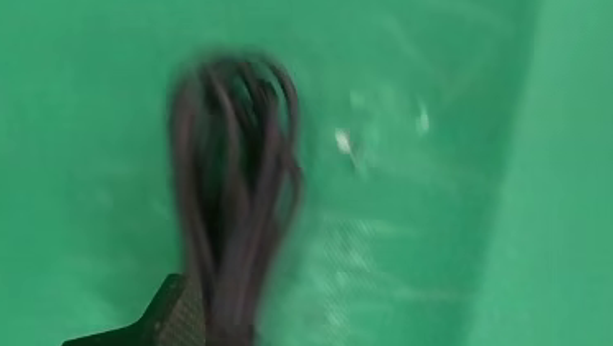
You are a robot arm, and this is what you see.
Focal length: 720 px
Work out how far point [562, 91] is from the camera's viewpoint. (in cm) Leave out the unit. 22.1
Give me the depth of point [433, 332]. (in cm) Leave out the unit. 22.7
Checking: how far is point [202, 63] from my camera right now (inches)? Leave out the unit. 9.0
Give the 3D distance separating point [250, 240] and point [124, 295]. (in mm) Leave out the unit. 47
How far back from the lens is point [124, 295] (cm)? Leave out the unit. 23.5
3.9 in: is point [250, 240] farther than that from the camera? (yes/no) Yes
